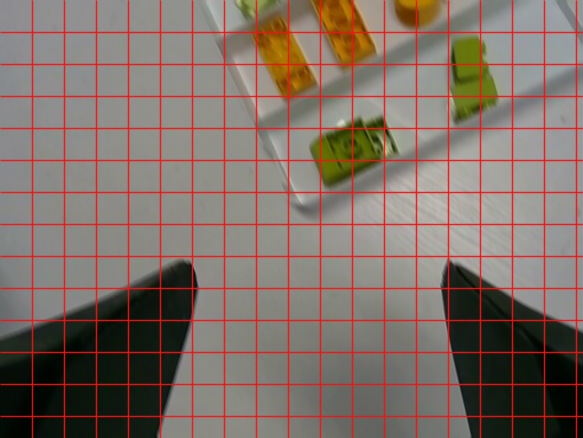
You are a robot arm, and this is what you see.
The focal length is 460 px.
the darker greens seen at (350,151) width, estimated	1.5 inches.
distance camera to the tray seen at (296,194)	15.5 inches.
